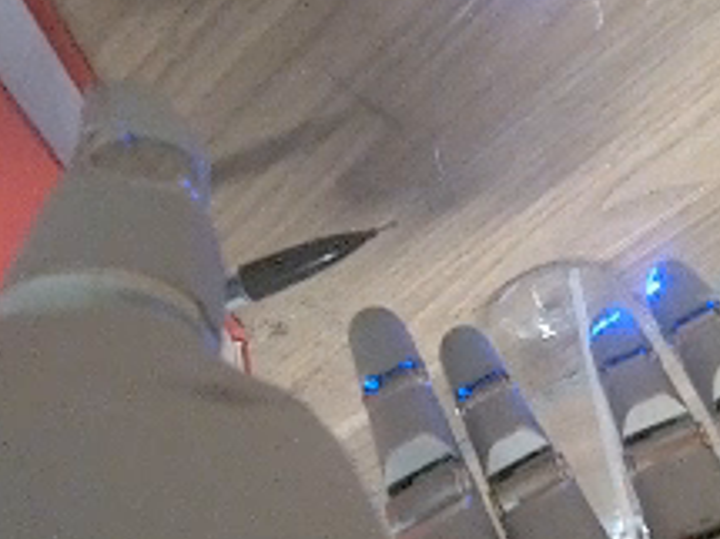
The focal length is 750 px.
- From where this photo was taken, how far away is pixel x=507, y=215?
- Somewhere near 249 mm.
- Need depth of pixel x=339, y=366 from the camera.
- 306 mm.
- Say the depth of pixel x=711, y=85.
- That's 214 mm.
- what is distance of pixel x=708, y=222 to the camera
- Close to 269 mm.
